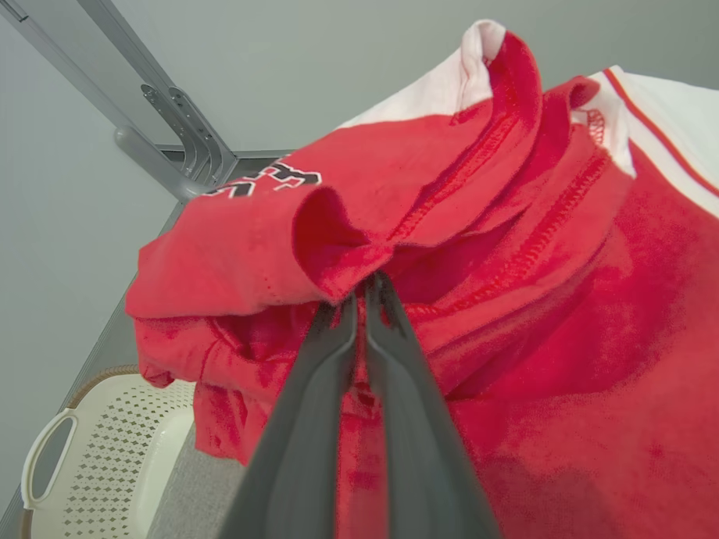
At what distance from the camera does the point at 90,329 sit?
596 millimetres

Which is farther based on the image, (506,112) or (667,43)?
(667,43)

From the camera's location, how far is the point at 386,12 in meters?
0.447

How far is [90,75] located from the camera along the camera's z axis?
54.0cm

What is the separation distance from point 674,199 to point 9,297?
0.692 metres

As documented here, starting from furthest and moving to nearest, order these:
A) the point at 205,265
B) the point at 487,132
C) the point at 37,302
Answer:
the point at 37,302, the point at 487,132, the point at 205,265

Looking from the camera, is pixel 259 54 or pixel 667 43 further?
pixel 259 54

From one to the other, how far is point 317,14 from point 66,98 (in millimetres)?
381

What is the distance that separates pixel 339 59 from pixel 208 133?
33.3 cm

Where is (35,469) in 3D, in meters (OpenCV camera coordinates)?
(-0.408, 0.254, 0.457)

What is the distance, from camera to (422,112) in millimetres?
156

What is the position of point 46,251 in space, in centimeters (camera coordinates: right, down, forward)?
(-45.0, -2.5, 52.4)

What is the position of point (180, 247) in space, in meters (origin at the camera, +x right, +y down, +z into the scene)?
(-0.058, -0.008, 0.123)

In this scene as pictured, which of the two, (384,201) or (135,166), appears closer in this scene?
(384,201)

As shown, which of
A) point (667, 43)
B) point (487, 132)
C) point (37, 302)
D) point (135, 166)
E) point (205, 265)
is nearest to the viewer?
point (205, 265)

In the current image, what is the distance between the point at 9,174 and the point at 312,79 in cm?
43.3

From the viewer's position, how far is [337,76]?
0.547 meters

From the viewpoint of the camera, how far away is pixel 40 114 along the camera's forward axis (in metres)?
0.490

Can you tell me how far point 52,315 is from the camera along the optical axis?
1.778 feet

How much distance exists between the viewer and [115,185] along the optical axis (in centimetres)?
60.1

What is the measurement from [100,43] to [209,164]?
260 mm

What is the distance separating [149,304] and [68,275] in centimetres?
56.6

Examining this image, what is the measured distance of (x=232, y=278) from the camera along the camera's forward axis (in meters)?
0.112
